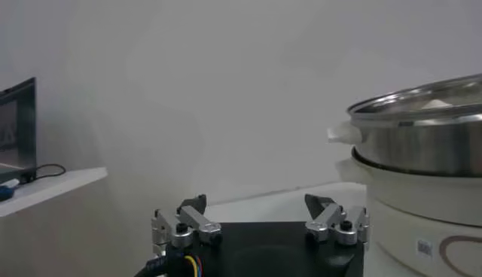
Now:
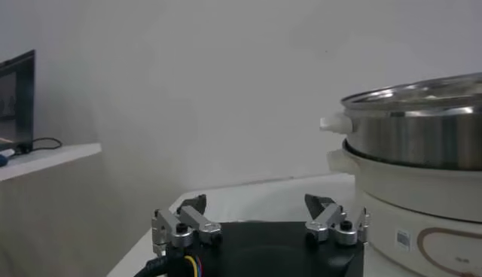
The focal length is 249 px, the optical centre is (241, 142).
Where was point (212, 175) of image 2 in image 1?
[218, 190]
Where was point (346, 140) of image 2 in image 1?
[354, 149]
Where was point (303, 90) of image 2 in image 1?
[303, 100]
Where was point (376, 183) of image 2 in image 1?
[389, 192]
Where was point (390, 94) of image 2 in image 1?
[395, 99]
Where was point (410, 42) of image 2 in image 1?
[406, 46]
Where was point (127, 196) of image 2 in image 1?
[133, 217]
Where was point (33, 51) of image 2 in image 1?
[33, 78]
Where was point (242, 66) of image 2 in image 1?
[242, 80]
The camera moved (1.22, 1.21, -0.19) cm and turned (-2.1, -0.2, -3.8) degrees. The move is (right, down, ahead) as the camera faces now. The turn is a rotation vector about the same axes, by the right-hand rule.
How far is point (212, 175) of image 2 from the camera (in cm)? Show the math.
Match in image 1: (218, 190)
Lens distortion: small
Without the rotation = (218, 190) rotated by (2.1, 0.2, 3.8) degrees = (216, 179)
Disparity in x = 216 - 212 = 4 px, too small to triangulate
Depth by eye ≈ 72.9 cm
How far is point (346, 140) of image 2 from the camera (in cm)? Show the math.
Match in image 1: (354, 149)
Lens distortion: small
Without the rotation = (354, 149) rotated by (2.1, 0.2, 3.8) degrees = (355, 147)
Disparity in x = 355 - 346 = 9 px, too small to triangulate
Depth by eye ≈ 38.0 cm
